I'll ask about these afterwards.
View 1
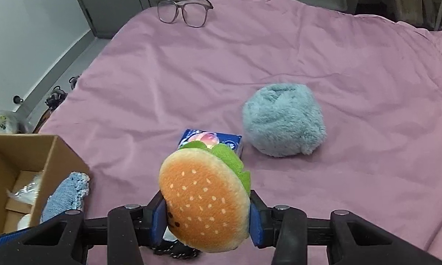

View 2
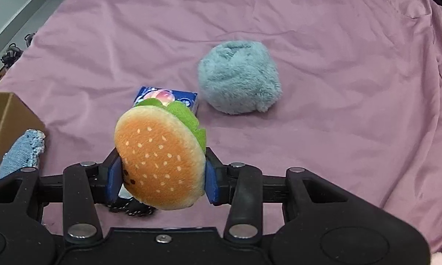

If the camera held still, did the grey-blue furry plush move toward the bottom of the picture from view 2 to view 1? yes
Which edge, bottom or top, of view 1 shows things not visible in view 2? top
